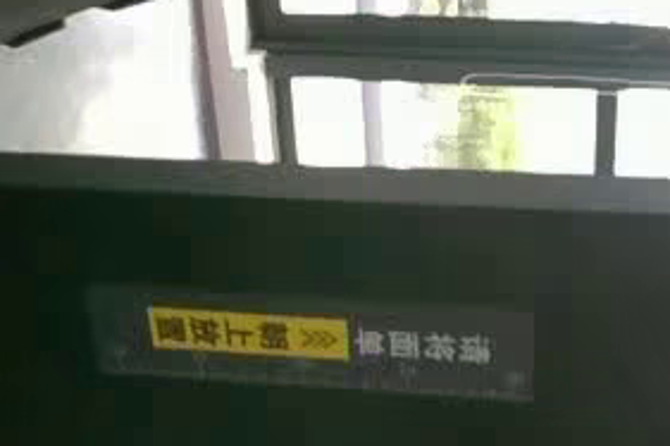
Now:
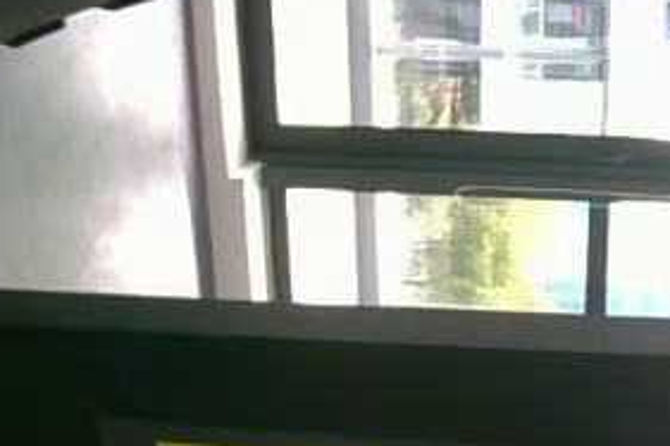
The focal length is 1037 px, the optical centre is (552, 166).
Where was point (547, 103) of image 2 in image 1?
out of view
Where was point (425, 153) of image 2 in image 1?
[432, 42]
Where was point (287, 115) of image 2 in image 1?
[290, 4]
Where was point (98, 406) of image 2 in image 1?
[87, 271]
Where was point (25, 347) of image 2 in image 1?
[7, 210]
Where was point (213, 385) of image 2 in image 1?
[204, 248]
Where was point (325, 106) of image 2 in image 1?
out of view
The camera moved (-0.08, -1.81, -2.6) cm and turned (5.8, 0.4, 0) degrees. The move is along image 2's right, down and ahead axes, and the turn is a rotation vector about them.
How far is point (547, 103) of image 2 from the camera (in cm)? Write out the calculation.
In image 1: out of view, so can't triangulate
Estimated depth ~ 269.7 cm
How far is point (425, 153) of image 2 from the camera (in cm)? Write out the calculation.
In image 1: (432, 42)
Lens distortion: small
Corrected for the turn = (432, 42) rotated by (-5.8, -0.4, 0) degrees = (426, 148)
Shift in y = 148 - 153 = -5 px, too small to triangulate
Estimated depth ~ 276.3 cm
